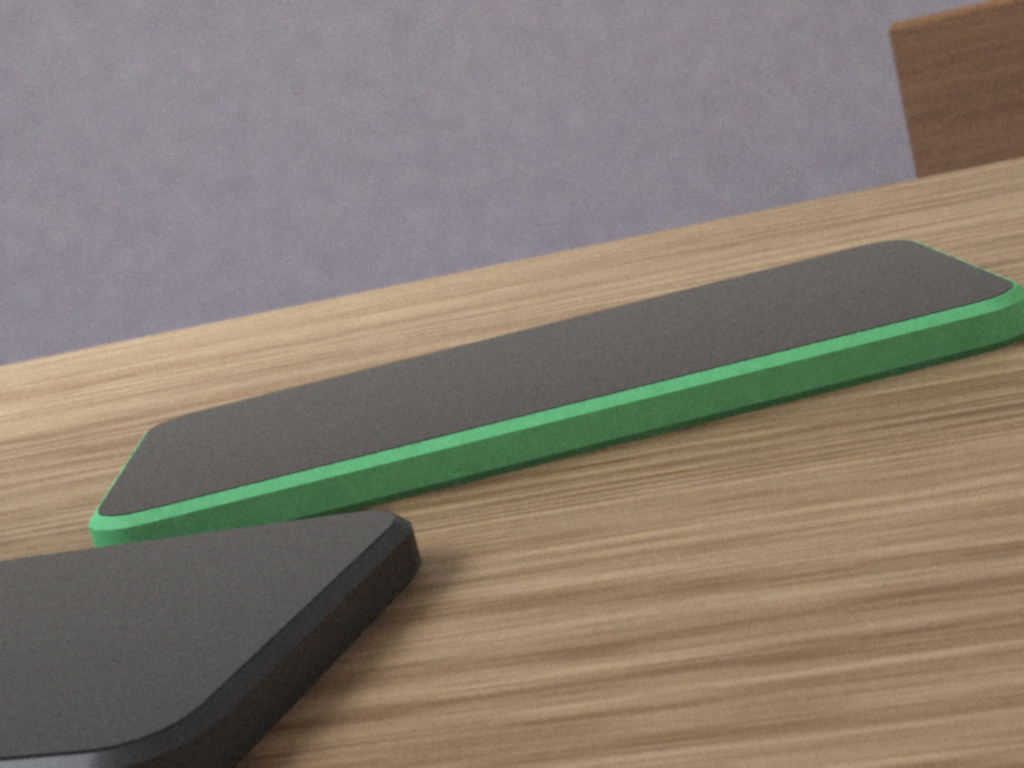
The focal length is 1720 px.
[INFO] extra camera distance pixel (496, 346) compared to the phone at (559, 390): 0.049 metres
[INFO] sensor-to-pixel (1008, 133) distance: 2.555 metres
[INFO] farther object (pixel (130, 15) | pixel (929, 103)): pixel (130, 15)
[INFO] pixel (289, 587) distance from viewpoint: 0.208 metres
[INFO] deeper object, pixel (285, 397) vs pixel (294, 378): pixel (294, 378)
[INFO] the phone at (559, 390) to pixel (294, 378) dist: 0.127 metres
